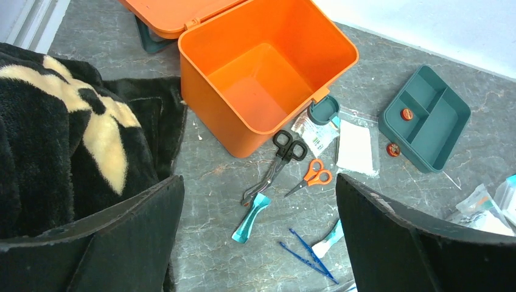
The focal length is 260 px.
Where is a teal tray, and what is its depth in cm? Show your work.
Pixel: (425, 136)
Endpoints: (398, 93), (453, 146)
Size in pixels = sqrt((453 - 398)^2 + (146 - 93)^2) = 76 px
Real size: about 15.5 cm
Distance from the camera = focal length * real size / size in pixels = 260 * 15.5 / 76 = 53.0 cm
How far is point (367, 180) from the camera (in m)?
0.467
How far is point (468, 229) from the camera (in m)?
0.074
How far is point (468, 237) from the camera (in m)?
0.061
